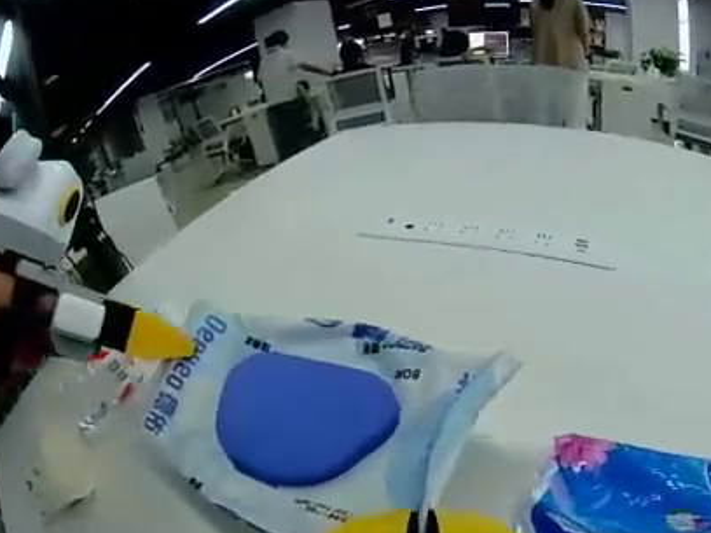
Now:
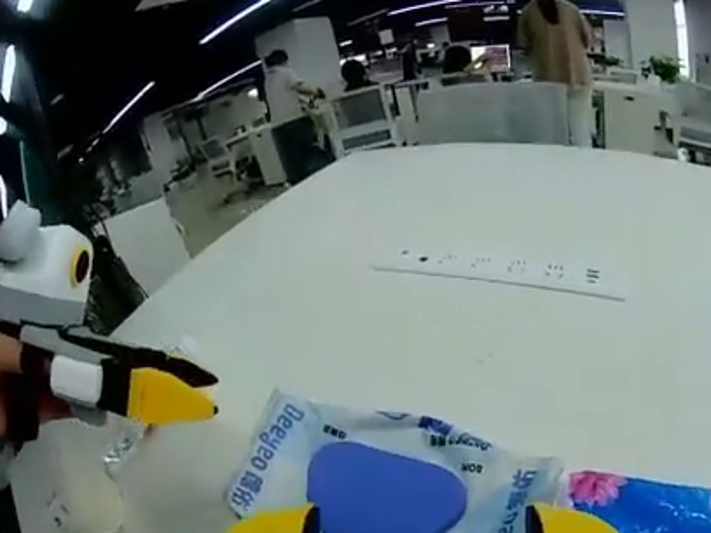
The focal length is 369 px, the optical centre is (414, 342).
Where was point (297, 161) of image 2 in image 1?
[290, 141]
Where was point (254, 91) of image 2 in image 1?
[249, 73]
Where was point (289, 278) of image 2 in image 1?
[273, 245]
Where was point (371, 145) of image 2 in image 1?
[364, 125]
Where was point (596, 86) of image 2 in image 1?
[593, 75]
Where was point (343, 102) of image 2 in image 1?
[338, 84]
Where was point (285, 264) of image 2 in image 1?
[270, 232]
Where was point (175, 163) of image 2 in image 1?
[168, 143]
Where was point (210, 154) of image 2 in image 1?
[204, 134]
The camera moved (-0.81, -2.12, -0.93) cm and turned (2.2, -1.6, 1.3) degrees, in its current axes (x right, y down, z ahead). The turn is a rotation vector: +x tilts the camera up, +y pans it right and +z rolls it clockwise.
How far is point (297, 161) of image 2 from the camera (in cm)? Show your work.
In image 1: (290, 141)
Lens distortion: too large to triangulate
Estimated depth ~ 334.7 cm
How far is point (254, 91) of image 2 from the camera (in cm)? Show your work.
In image 1: (249, 73)
Lens distortion: too large to triangulate
Estimated depth ~ 398.4 cm
